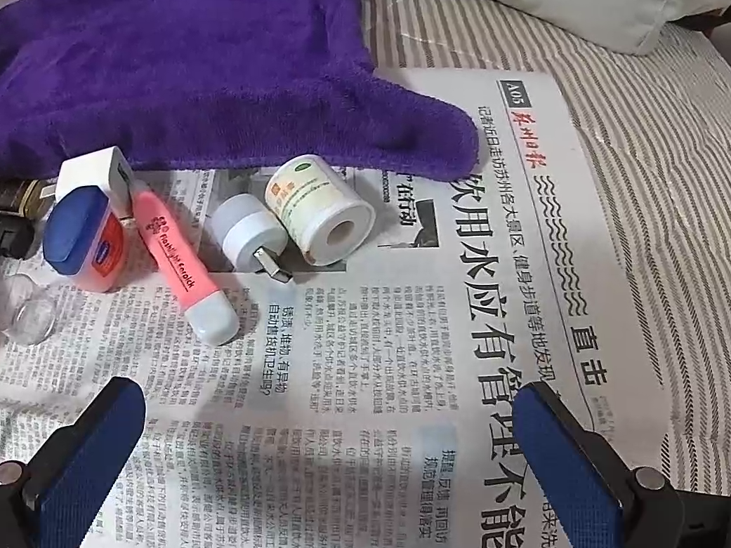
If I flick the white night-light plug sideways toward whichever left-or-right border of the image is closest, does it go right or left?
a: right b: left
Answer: b: left
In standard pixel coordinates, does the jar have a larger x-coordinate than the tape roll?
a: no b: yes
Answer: a: no
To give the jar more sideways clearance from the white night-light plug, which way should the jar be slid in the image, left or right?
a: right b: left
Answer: b: left
